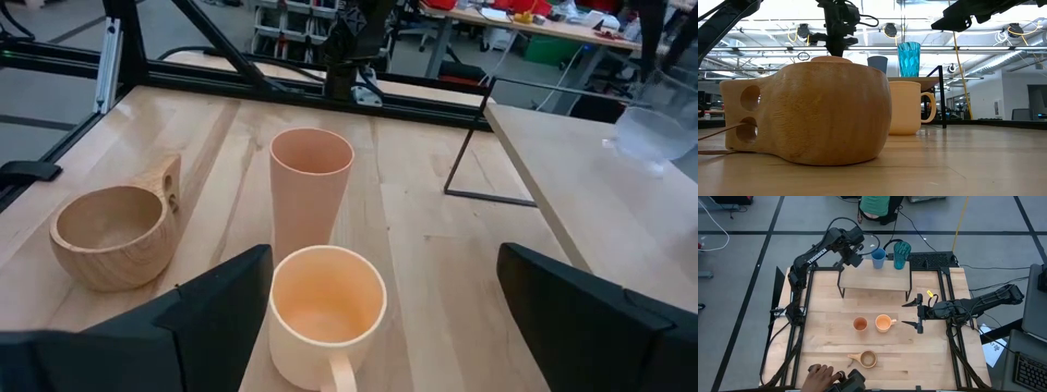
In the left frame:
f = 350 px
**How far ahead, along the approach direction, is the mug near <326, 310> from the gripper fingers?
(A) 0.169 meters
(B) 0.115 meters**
A

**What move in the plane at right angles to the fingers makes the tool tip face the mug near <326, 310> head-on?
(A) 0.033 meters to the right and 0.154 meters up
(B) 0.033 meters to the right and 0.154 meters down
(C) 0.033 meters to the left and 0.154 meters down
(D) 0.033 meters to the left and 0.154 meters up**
C

